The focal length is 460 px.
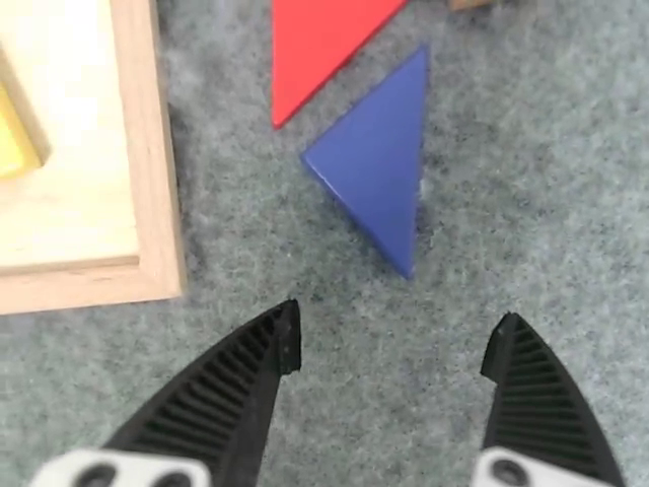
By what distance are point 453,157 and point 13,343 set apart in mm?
142

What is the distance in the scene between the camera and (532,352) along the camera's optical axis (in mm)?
104

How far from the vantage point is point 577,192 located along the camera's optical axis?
147 mm

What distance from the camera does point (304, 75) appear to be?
12.7cm

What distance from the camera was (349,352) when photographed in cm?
14.4

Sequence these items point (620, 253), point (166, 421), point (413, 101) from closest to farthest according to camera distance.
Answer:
point (166, 421) → point (413, 101) → point (620, 253)

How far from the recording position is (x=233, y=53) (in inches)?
5.20

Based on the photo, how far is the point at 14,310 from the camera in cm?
12.9

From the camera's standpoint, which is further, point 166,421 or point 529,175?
point 529,175

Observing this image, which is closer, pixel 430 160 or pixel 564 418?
pixel 564 418

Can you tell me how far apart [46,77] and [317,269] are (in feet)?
0.307

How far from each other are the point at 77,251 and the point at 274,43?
3.20 inches

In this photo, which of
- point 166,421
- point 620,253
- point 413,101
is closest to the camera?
point 166,421

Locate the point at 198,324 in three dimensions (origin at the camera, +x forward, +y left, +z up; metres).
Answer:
(0.138, 0.041, -0.024)

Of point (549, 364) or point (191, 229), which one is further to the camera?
point (191, 229)

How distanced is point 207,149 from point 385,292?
6.9cm

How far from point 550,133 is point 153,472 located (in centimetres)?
14.0

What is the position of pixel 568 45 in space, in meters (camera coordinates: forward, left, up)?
(0.143, -0.073, 0.062)

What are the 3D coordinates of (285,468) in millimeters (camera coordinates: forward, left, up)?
(145, 16, -71)

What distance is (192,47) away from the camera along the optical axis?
131mm

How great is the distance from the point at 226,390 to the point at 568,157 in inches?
4.88

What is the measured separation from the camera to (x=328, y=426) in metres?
0.145

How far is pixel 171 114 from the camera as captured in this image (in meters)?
0.132
